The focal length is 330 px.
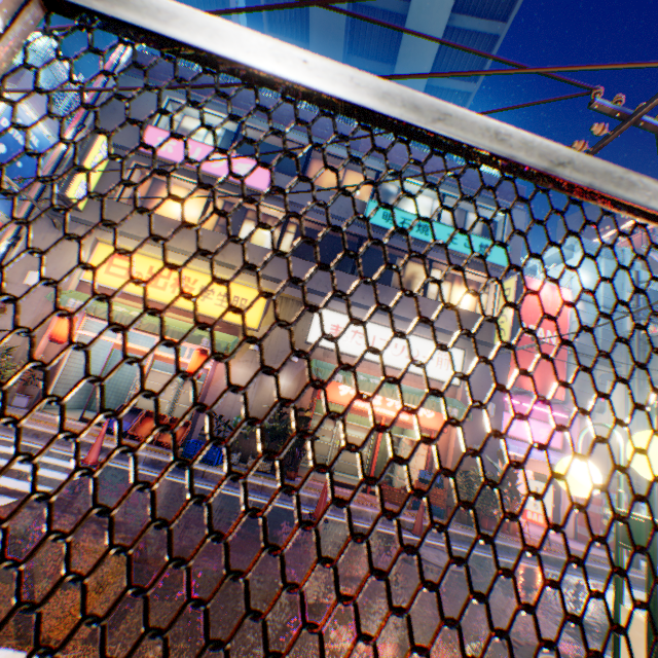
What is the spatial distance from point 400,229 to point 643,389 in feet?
49.1

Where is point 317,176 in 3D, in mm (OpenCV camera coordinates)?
(-18, -238, 513)

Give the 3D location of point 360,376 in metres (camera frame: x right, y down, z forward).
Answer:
(1.00, 1.53, 10.52)

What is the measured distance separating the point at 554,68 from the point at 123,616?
601cm

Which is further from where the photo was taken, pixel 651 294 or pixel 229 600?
pixel 651 294

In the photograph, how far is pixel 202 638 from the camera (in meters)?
2.74

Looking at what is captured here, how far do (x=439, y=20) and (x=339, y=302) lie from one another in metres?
17.5

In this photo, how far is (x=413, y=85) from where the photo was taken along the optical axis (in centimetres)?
2092

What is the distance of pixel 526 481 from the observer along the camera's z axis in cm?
45

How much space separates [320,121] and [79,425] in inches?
512

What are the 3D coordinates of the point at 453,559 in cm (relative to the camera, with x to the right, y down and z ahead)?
(16, 29, 41)

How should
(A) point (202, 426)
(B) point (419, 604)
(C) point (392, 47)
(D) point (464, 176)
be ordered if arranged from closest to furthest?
(B) point (419, 604)
(A) point (202, 426)
(D) point (464, 176)
(C) point (392, 47)

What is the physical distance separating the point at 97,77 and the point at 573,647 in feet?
22.8

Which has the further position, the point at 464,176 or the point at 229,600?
the point at 464,176

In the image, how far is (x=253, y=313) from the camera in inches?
424

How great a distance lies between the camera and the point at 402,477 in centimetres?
1245

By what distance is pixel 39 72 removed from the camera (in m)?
0.48

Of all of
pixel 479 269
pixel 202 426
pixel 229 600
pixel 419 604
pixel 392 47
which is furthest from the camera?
pixel 392 47

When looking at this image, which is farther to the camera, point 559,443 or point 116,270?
point 559,443

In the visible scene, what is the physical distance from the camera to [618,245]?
2481cm

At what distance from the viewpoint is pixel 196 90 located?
12219mm

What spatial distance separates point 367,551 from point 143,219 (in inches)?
499

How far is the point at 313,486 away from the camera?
902cm
